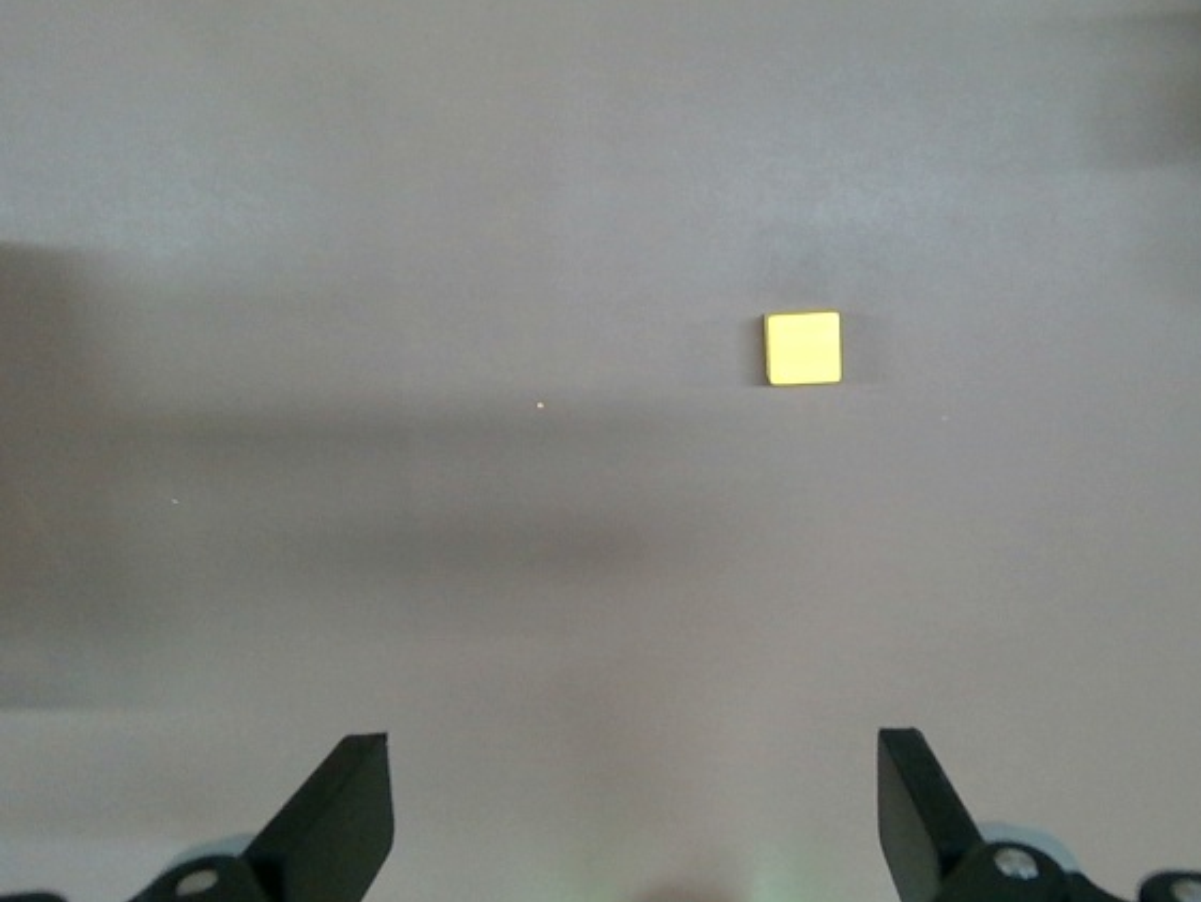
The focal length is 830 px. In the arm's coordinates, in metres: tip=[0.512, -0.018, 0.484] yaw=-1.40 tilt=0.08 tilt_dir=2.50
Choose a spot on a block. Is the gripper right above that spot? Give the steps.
Block: pixel (801, 346)
Going straight down, the gripper lands at: (708, 412)
Offset right in the image ≈ 0.067 m
Offset up in the image ≈ 0.053 m
Image right, in the arm's axes = (cos(yaw), sin(yaw)) = (cos(-1.40), sin(-1.40)) = (0.170, -0.985)
Image up, in the arm's axes = (-sin(yaw), cos(yaw)) = (0.985, 0.170)
Move = offset right × image right + offset up × image up = 0.067 × (0.170, -0.985) + 0.053 × (0.985, 0.170) = (0.064, -0.057) m
Target = tip + move = (0.512, -0.018) + (0.064, -0.057) = (0.576, -0.075) m
Distance to move = √(0.064² + (-0.057)²) = 0.086 m
Lined up (within 0.02 m)? 0.086 ≥ 0.02, so no
